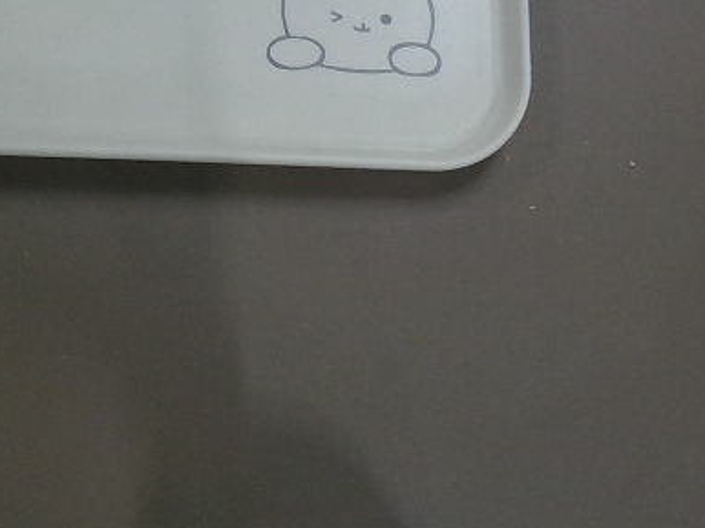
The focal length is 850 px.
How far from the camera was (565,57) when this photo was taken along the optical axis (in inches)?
11.89

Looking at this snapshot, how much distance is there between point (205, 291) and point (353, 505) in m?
0.08

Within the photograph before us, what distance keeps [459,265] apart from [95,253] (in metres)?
0.12

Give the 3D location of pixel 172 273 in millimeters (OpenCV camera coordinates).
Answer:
(-57, 3, 274)

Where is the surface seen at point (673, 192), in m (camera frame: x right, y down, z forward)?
(0.116, -0.026, 0.302)

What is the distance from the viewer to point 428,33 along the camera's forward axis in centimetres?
29.4

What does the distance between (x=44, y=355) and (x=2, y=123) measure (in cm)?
7.4

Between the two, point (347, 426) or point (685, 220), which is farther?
point (685, 220)

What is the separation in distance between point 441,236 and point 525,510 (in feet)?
0.31

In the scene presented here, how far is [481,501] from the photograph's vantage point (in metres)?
0.28

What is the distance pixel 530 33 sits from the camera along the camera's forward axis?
11.85 inches

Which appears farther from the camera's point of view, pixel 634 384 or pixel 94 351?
pixel 634 384

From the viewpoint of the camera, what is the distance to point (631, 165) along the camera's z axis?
0.30 m

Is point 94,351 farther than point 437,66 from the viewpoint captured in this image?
No

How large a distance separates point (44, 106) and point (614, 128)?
0.19m

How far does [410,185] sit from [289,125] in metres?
0.04

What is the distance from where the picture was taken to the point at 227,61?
11.13 inches

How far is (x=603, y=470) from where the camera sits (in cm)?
28.7

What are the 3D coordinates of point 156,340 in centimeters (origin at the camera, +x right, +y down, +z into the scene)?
(-6.1, 2.4, 27.1)

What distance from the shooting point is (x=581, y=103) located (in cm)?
30.1

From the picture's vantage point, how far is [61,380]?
26.6 centimetres
